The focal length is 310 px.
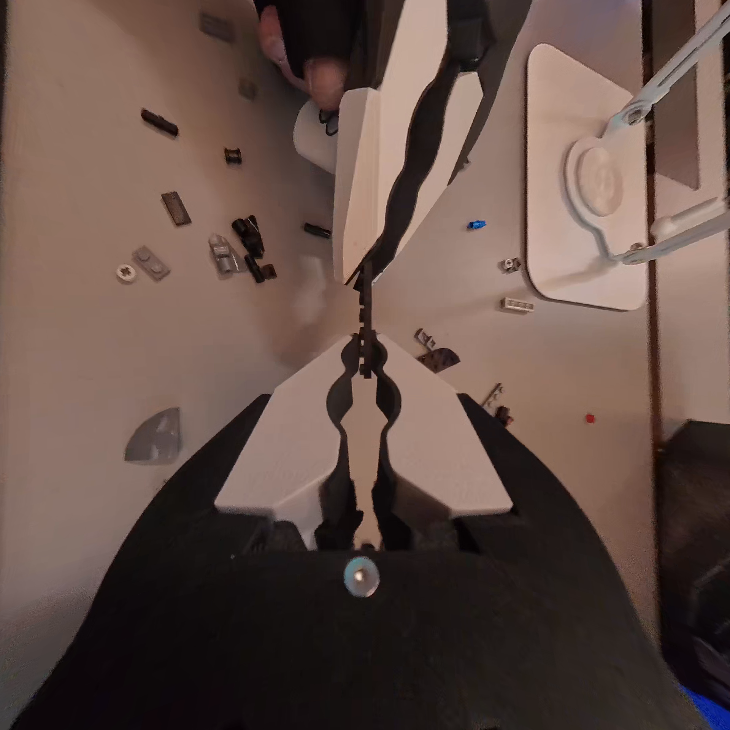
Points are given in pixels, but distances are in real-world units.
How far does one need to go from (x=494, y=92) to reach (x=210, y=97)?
152mm

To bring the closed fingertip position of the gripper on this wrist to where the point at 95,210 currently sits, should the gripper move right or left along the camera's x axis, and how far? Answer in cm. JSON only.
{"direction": "left", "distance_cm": 13.4}

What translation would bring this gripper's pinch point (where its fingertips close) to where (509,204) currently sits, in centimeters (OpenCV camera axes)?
(12.0, -11.9, 10.3)

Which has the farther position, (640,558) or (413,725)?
(640,558)

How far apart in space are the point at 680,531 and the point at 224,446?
17.17 inches

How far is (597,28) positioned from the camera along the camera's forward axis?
0.305 meters

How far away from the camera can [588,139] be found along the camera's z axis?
282 millimetres

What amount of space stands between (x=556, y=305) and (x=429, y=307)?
134 millimetres

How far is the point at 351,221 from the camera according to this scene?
118 millimetres

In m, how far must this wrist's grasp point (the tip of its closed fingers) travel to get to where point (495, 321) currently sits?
0.142

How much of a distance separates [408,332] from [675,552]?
1.173ft

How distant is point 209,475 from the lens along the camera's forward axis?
7.0 cm

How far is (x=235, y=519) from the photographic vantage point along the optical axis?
61 millimetres

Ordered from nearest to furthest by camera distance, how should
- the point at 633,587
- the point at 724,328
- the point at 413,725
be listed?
the point at 413,725, the point at 633,587, the point at 724,328

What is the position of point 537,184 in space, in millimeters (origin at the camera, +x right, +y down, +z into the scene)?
(149, -155, 264)

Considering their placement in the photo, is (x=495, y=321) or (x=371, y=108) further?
(x=495, y=321)

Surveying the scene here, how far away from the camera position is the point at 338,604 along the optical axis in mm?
46

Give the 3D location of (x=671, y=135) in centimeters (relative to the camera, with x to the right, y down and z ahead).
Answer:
(35.1, -26.4, 35.1)

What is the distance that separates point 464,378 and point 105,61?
0.900 ft

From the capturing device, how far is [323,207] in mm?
196

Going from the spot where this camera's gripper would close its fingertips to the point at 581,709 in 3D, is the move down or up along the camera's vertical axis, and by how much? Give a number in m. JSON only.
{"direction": "down", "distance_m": 0.057}

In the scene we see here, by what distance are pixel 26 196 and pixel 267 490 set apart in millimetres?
188

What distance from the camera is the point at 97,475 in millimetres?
149

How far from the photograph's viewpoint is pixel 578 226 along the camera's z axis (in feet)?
0.928

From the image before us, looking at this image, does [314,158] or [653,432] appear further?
[653,432]

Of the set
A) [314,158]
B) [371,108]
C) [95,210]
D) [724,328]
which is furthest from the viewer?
[724,328]

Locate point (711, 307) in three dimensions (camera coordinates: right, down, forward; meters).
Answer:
(0.425, -0.071, 0.375)
